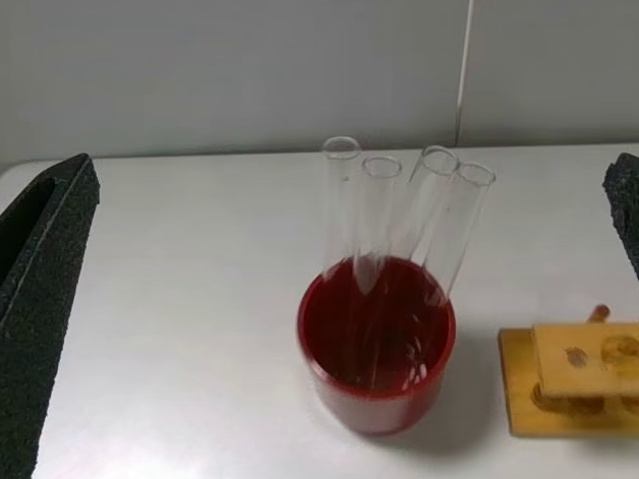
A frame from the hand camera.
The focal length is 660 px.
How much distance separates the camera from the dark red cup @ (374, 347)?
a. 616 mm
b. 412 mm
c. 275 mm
b
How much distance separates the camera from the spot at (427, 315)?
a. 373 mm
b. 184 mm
a
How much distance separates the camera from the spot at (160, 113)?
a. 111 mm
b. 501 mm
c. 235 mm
b
